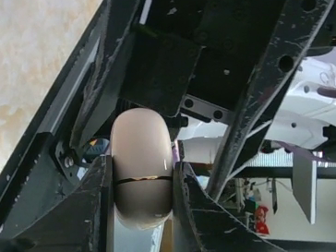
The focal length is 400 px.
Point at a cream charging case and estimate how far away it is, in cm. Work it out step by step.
Location: (141, 167)
Opposite edges: (137, 108), (148, 228)
Span in pixels = √((148 − 137)² + (228 − 108)²) = 121 px
True span ≈ 4.3 cm
Depth = focal length × true span ÷ span in pixels = 400 × 4.3 ÷ 121 = 14.2 cm
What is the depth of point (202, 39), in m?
0.229
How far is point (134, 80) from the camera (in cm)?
24.6
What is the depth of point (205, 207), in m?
0.097
